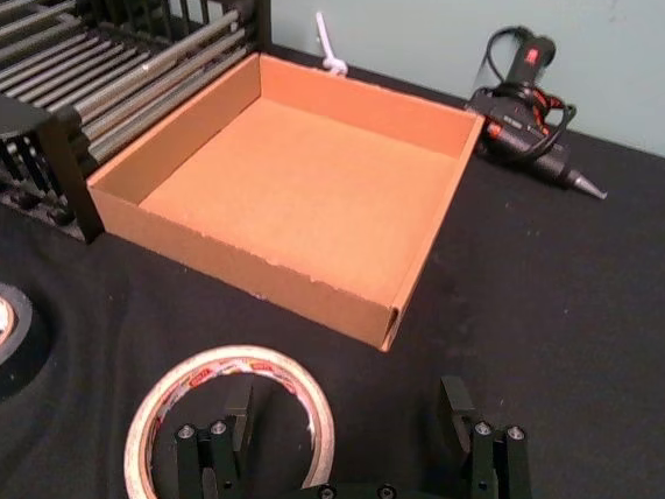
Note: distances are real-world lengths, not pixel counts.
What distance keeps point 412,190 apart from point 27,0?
1.230ft

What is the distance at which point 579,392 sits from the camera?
23.7cm

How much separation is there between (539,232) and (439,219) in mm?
99

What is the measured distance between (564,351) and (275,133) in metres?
0.266

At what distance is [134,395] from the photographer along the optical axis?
22.3 centimetres

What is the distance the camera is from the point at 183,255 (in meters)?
0.274

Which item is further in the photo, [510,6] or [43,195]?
[510,6]

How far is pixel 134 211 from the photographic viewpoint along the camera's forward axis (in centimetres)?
26.4

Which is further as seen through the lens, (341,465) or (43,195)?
(43,195)

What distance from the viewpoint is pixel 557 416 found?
227mm

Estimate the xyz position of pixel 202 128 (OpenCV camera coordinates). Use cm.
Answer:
(-10.0, -9.3, 35.3)

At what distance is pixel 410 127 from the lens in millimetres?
374

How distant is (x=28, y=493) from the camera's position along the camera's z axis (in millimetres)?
192

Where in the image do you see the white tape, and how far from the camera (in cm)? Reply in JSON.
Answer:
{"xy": [162, 401], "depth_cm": 21.5}

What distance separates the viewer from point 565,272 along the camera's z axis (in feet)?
0.962

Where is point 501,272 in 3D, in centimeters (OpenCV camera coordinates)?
(10.7, 1.4, 29.0)

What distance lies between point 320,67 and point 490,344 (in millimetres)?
339

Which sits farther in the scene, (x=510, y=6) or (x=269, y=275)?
(x=510, y=6)
